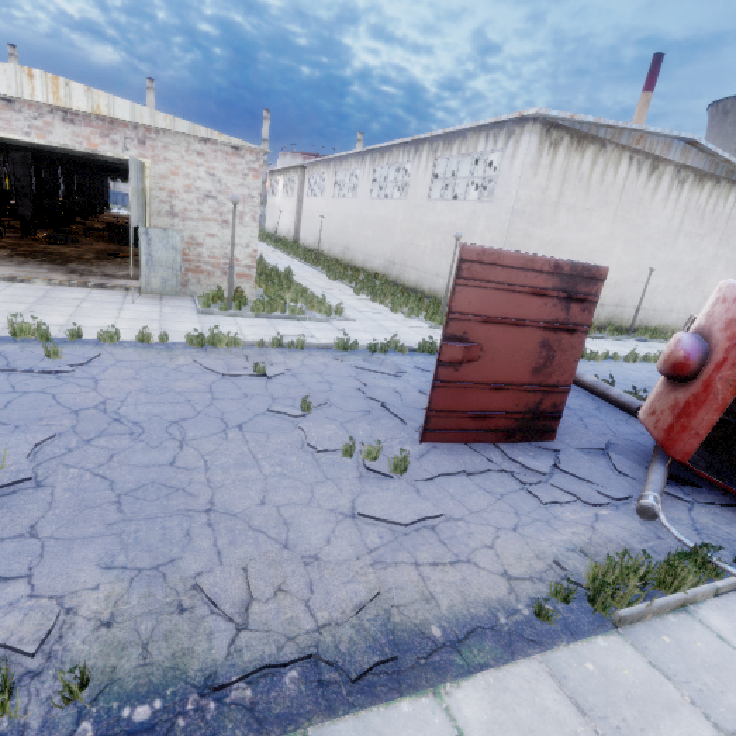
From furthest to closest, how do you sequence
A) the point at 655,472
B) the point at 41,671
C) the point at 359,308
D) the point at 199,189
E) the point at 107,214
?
the point at 107,214, the point at 359,308, the point at 199,189, the point at 655,472, the point at 41,671

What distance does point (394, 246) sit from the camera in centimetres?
2760

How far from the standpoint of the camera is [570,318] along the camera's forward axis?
285 inches

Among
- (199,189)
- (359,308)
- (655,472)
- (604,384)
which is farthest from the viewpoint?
(359,308)

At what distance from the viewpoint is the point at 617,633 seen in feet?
13.4

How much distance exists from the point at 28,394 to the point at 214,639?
5518 millimetres

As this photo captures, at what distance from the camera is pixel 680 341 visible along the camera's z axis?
7380 millimetres

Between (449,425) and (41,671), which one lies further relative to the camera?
(449,425)

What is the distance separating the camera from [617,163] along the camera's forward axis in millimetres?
19555

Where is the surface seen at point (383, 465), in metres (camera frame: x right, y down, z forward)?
(0.22, 1.39, 6.38)

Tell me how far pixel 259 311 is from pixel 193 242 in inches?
137

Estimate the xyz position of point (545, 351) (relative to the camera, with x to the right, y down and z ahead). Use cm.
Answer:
(287, -27, 730)

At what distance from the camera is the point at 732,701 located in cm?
360

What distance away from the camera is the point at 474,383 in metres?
7.10

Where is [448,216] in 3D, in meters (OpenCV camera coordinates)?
(3.95, -7.47, 22.43)

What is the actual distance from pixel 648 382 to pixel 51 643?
15214 mm

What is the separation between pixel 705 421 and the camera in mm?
6690

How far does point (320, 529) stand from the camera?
487 cm

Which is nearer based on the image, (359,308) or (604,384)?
(604,384)

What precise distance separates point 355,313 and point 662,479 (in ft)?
39.9

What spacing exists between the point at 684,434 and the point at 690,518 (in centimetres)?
129

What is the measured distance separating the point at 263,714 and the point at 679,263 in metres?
27.2

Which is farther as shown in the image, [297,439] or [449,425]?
[449,425]
